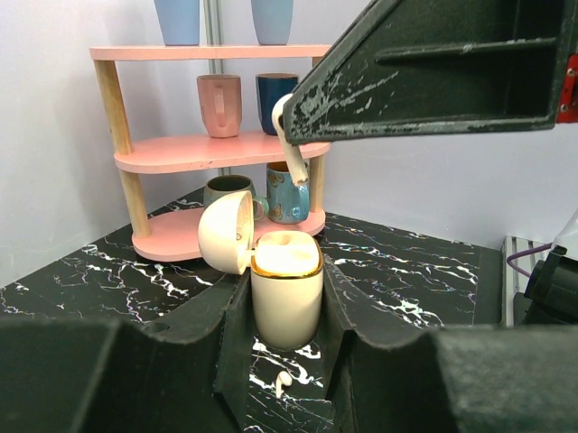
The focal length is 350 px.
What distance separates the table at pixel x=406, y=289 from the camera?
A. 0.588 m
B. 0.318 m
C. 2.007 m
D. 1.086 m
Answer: A.
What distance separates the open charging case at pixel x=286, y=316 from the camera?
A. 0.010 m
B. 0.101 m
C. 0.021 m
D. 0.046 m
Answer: B.
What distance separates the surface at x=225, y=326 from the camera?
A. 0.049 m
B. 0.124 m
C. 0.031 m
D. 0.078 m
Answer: D.
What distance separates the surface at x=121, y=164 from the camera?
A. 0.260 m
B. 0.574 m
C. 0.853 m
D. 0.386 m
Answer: B.
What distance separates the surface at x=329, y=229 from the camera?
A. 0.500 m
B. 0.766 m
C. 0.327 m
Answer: B.
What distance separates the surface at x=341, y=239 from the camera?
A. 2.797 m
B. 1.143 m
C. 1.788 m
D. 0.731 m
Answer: D.
